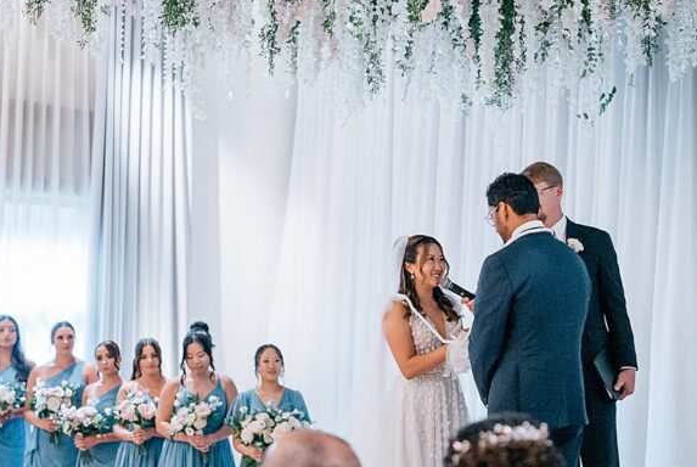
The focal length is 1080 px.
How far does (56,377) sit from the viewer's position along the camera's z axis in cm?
656

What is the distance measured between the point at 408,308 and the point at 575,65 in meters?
1.40

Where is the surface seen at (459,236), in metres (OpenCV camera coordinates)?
(0.73, 0.02, 7.06)

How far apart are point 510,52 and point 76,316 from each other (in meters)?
4.08

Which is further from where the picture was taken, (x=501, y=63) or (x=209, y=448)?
(x=209, y=448)

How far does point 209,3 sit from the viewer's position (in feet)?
13.5

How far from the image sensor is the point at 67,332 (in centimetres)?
673

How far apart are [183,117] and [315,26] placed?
12.4ft

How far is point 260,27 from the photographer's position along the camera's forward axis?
15.6 feet

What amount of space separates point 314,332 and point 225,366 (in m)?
0.80

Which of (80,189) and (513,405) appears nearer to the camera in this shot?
(513,405)

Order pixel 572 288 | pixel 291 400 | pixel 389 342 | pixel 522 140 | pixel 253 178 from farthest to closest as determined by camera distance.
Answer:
pixel 253 178
pixel 522 140
pixel 291 400
pixel 389 342
pixel 572 288

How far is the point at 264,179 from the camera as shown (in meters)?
8.50

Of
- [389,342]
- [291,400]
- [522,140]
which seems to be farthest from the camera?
[522,140]

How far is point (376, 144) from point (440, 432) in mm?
3777

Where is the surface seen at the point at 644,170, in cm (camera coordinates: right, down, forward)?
(164, -35, 592)

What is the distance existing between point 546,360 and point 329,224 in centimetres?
472

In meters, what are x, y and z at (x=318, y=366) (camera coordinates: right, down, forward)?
(-0.22, 0.98, 8.01)

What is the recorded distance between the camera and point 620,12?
4561 millimetres

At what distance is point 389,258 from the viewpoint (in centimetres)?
758

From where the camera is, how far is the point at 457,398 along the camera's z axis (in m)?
4.41

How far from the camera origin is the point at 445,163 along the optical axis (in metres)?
7.16
